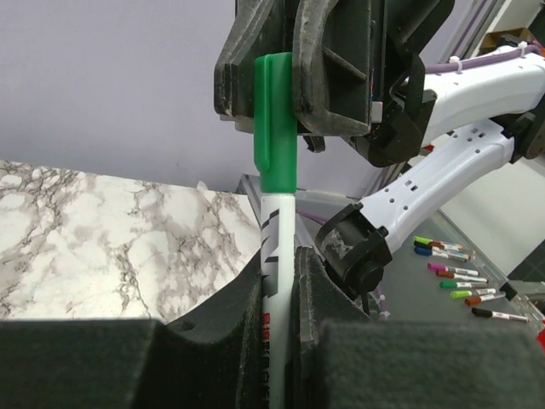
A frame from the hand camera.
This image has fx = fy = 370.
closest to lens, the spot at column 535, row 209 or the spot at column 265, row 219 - the spot at column 265, row 219
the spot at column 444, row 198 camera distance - 42.6 cm
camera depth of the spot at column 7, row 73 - 51.0 cm
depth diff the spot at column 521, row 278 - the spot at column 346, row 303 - 182.1 cm
